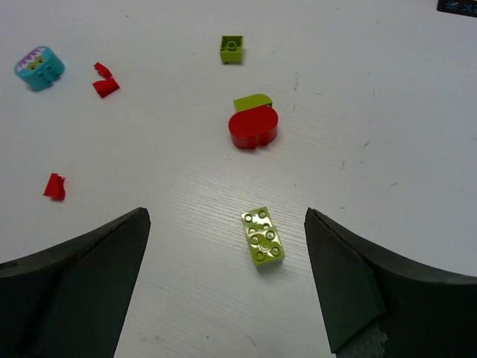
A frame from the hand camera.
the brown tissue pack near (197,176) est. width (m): not in view
